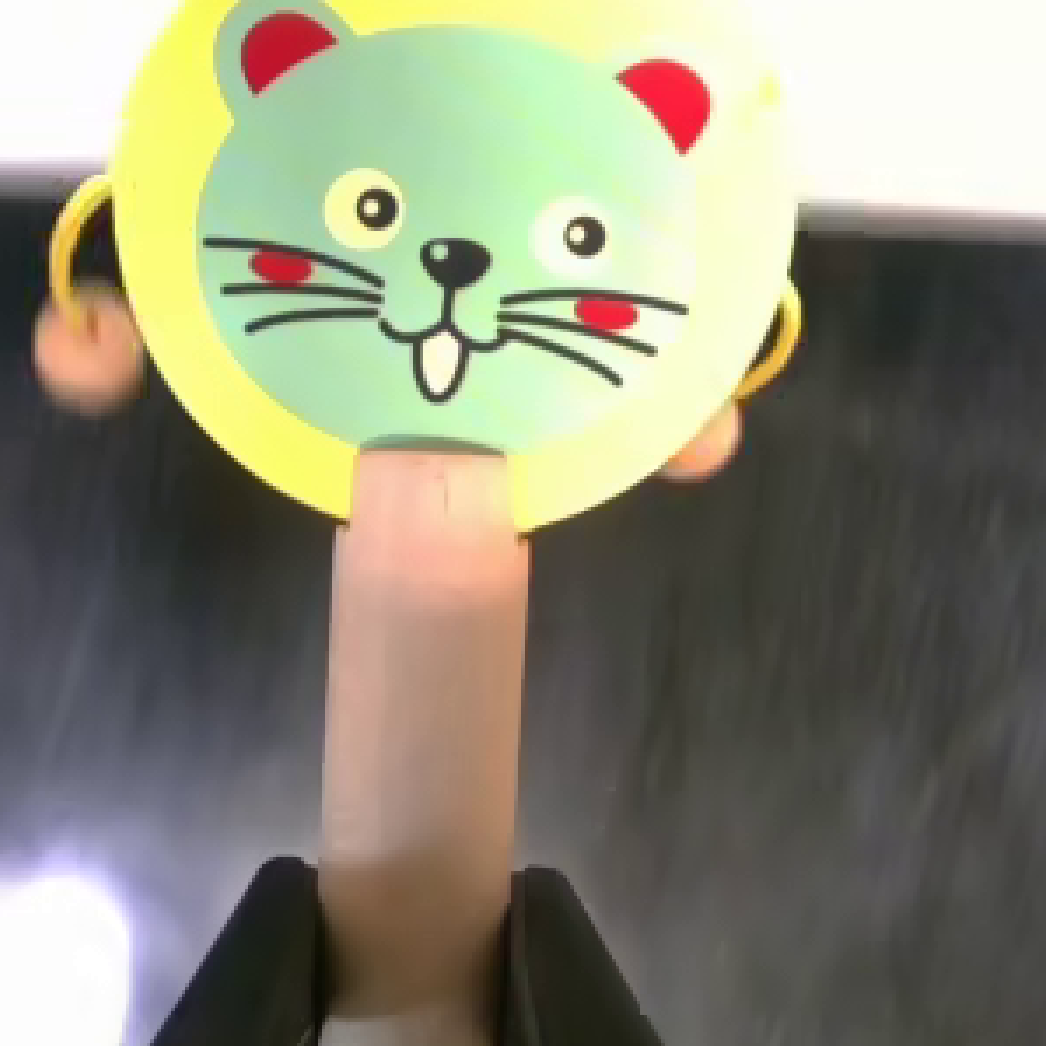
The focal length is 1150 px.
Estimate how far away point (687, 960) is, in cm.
25.5
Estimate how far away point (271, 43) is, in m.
0.076
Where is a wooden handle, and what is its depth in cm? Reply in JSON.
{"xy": [428, 578], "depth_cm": 7.6}
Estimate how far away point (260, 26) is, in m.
0.076
